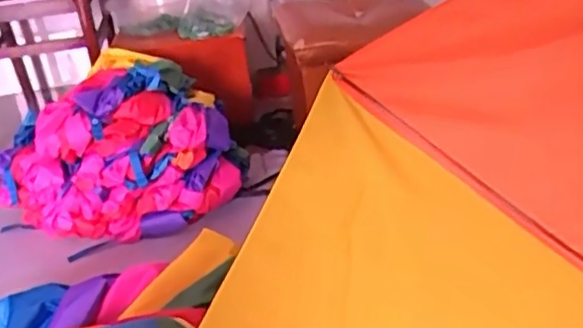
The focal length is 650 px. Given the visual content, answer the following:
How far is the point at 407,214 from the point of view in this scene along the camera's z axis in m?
0.35

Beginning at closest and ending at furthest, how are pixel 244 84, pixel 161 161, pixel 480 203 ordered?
pixel 480 203
pixel 161 161
pixel 244 84

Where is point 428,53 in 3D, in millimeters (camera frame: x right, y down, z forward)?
(81, -65, 385)

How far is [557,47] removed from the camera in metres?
0.37

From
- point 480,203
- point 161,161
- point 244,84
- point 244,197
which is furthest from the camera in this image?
point 244,84

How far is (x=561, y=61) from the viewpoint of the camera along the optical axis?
37.2cm

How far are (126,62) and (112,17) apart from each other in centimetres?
41.9

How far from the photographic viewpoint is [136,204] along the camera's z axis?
4.251 ft

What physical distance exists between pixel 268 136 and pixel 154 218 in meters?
0.42

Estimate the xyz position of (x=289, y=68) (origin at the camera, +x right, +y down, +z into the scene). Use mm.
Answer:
(-6, -258, 1754)

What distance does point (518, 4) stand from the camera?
0.39m

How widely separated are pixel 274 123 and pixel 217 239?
680 mm

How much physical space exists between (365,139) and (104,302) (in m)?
0.75

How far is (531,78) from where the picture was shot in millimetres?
374

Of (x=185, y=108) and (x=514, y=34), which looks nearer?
(x=514, y=34)

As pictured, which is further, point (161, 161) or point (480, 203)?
point (161, 161)

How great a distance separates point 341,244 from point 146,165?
96.3cm

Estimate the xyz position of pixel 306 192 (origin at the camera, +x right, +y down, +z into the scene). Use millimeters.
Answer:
(8, 15, 356)

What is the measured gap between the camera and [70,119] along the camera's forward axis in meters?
1.29

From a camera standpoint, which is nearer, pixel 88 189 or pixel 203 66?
pixel 88 189

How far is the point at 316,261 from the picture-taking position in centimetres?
34.3

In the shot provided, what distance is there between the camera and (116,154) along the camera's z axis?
1.25 metres

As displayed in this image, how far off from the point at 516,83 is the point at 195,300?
0.65m
